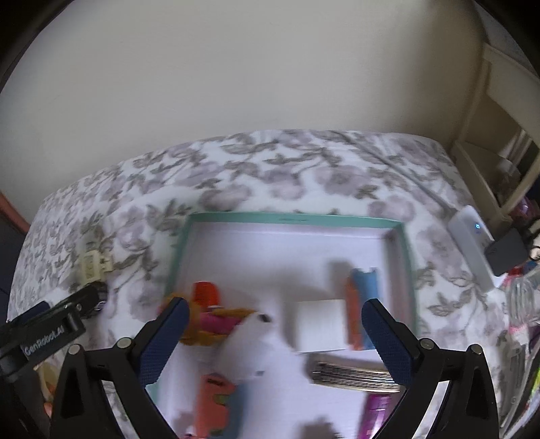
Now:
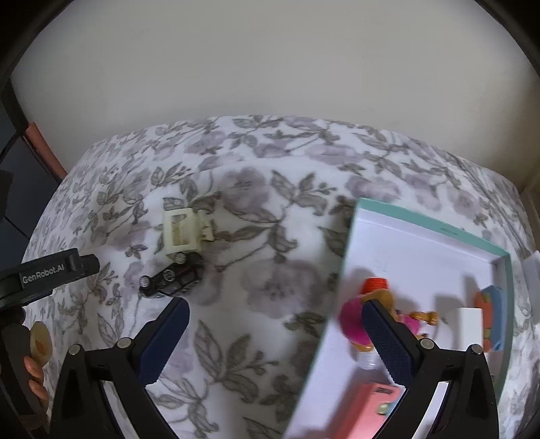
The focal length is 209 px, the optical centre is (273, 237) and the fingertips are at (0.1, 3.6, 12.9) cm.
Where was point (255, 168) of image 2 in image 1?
[137, 206]
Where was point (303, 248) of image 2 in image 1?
[162, 265]
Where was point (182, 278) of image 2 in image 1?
[87, 302]
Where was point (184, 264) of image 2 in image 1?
[85, 292]
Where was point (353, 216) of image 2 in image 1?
[188, 232]
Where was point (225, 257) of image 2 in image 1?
[119, 281]
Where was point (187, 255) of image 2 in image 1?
[90, 285]
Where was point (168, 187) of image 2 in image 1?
[89, 234]
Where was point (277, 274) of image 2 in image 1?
[146, 289]
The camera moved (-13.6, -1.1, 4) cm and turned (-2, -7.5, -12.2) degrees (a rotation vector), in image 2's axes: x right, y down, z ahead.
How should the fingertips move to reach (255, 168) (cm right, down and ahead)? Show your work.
In image 1: (137, 206)
Lens distortion: too large to triangulate
Depth by eye ≈ 25.1 cm
Right of the camera ≈ -2.2 cm
Down from the camera ≈ -8.7 cm
Offset = (right, down, depth) - fingertips = (-2.2, -8.7, 25.1) - (0.1, 3.6, 12.9) = (-2.3, -12.3, 12.2) cm
Would closing now pinch that exact spot? no
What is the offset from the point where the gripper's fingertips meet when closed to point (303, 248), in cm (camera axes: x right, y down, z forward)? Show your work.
In image 1: (162, 265)
Lens distortion: too large to triangulate
Depth by eye ≈ 20.0 cm
Right of the camera = (x - centre x) * depth / focal length = (303 - 273) * 20.0 / 209 = 2.9 cm
Down from the camera = (y - centre y) * depth / focal length = (248 - 237) * 20.0 / 209 = 1.1 cm
Offset = (right, down, depth) - fingertips = (2.9, 1.1, 20.0) - (0.1, 3.6, 12.9) = (2.8, -2.5, 7.1) cm
Would closing now pinch that exact spot? no
